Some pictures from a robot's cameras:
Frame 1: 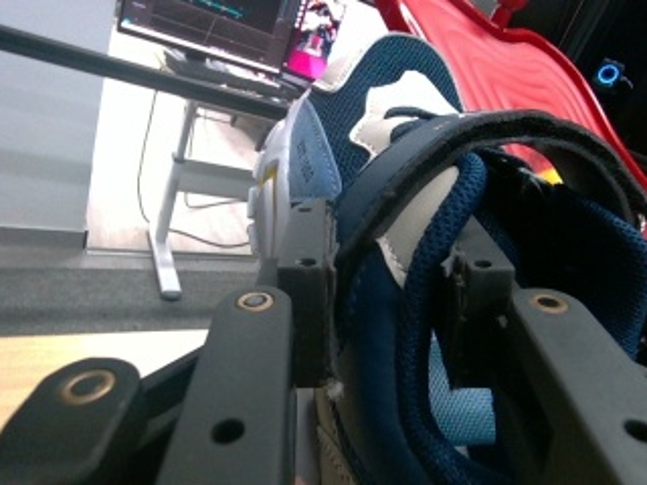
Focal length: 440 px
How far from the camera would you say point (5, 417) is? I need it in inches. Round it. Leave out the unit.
15

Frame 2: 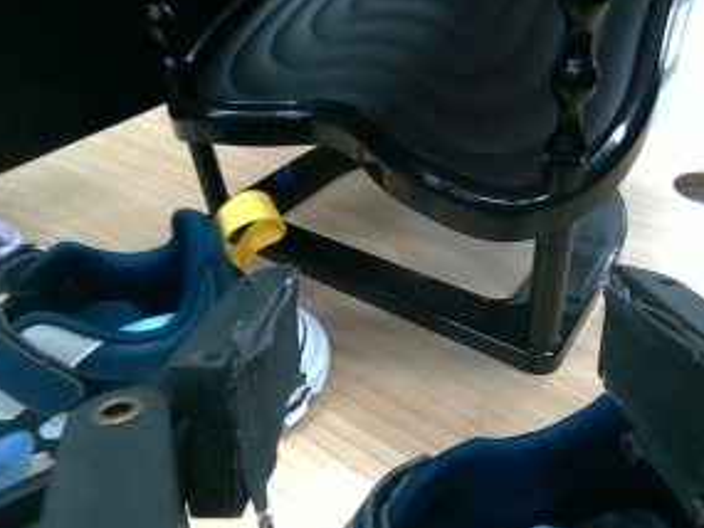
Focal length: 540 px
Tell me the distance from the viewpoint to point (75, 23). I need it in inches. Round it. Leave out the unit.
35

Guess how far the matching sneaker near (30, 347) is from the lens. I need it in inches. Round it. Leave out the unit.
8

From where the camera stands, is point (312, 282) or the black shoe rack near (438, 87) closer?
black shoe rack near (438, 87)

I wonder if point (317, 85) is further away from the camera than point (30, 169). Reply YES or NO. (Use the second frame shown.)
NO

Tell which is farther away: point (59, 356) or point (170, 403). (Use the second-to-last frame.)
point (59, 356)

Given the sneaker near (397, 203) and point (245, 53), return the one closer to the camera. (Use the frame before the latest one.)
sneaker near (397, 203)

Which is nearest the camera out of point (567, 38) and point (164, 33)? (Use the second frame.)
point (567, 38)

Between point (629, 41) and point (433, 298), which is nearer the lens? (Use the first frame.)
point (433, 298)

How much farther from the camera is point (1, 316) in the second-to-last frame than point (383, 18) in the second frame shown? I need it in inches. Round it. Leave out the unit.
39

